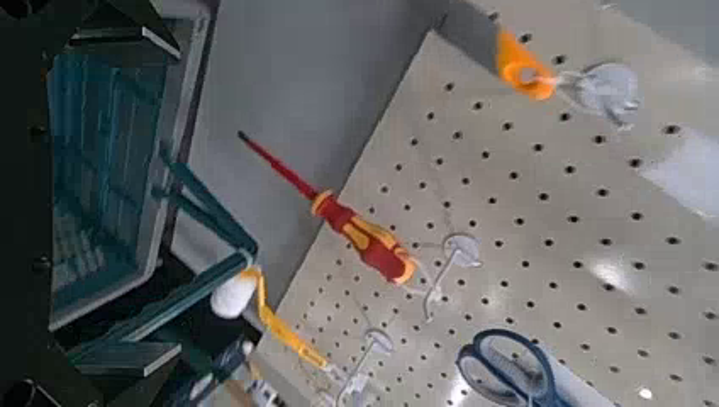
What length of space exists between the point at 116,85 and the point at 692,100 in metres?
0.429

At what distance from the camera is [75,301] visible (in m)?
0.345

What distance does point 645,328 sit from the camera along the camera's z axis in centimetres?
29.7

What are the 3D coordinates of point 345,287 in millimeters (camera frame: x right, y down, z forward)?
(-20, 96, 444)

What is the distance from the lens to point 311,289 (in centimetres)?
47.6

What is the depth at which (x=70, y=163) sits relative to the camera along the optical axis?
0.398m

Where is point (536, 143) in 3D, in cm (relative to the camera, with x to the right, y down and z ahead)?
(13.8, -5.1, 28.8)

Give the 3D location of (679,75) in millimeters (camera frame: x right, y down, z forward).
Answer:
(203, -85, 234)

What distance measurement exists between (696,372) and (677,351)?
20 millimetres

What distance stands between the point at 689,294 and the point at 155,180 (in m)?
0.445

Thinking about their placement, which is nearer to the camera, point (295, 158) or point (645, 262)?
point (645, 262)

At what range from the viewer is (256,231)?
21.44 inches

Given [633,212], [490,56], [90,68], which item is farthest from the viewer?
[90,68]

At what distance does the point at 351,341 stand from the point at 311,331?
6.6 cm

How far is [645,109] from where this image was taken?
0.248m

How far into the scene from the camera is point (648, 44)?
0.236 m

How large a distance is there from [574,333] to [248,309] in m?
0.480

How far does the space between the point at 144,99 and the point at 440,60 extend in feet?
0.798

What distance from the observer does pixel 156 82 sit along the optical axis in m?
0.284

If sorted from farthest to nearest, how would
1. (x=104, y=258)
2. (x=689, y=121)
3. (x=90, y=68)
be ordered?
(x=104, y=258)
(x=90, y=68)
(x=689, y=121)

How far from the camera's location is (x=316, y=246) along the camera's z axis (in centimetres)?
44.6

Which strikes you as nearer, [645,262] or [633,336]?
[645,262]

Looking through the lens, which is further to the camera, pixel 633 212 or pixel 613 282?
pixel 613 282
